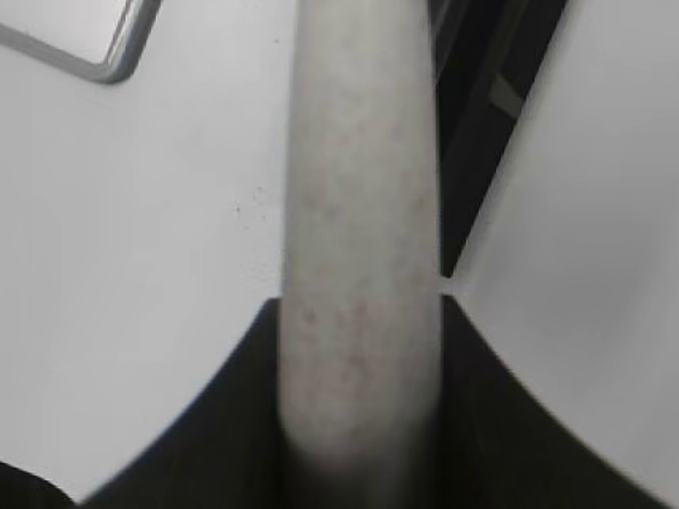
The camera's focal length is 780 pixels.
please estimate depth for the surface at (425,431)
3.5 in.
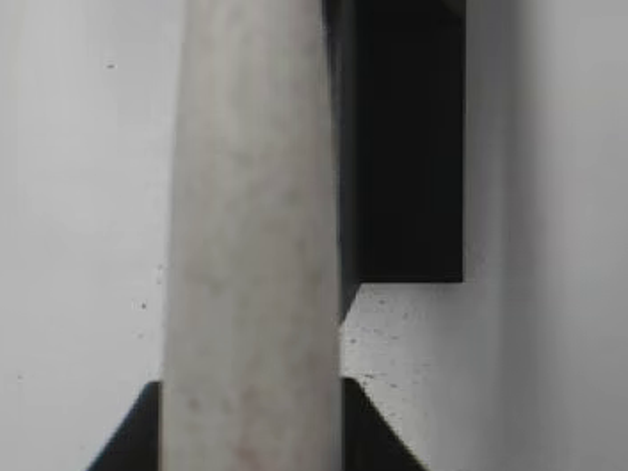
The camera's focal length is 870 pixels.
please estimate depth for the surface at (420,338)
10.5 in.
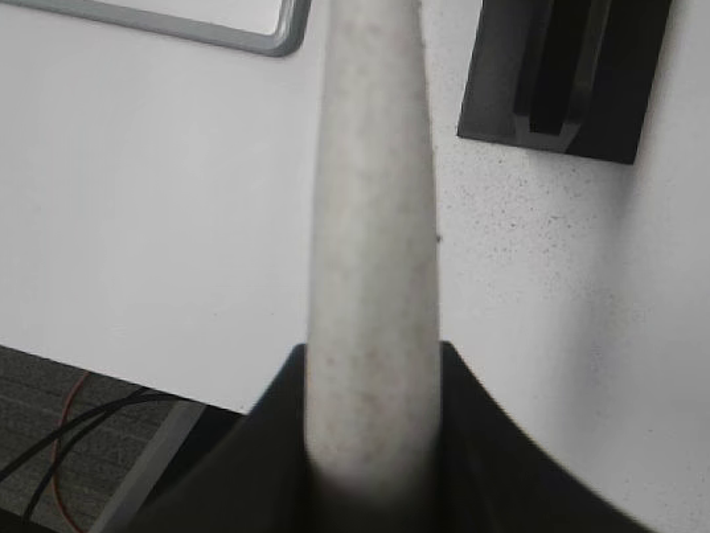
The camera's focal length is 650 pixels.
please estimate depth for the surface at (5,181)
14.6 in.
